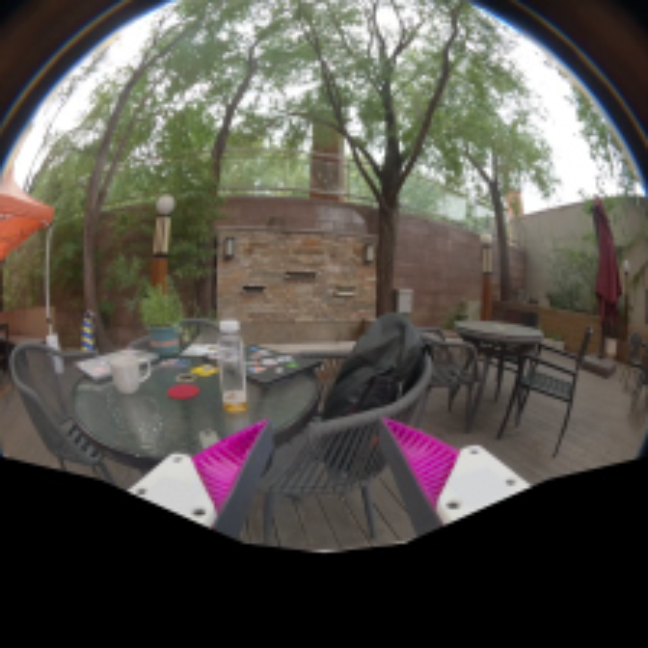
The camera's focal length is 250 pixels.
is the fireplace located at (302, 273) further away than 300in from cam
No.
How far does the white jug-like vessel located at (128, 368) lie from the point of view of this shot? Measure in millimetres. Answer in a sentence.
The white jug-like vessel located at (128, 368) lies at roughly 467mm from the camera.
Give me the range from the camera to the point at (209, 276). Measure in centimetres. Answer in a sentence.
From the lens, the point at (209, 276) is about 321.2cm away.
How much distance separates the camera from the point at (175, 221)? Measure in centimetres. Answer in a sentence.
From the viewpoint of this photo, the point at (175, 221) is 262.1cm away.
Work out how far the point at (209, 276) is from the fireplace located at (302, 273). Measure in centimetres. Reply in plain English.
Straight-line distance, the point at (209, 276) to the fireplace located at (302, 273): 136.0cm.
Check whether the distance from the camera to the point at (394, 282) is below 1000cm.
Yes.
